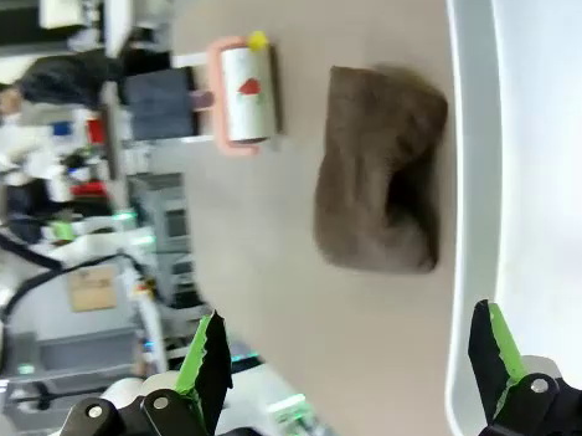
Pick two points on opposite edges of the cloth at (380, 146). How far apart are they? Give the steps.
Physical size ≈ 16.3 cm
Edge pixels: (373, 271), (386, 67)
Size in the image = √((386 − 373)² + (271 − 67)²) = 204 px
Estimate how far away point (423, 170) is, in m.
0.31
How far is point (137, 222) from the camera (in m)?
2.42
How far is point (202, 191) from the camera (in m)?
0.82
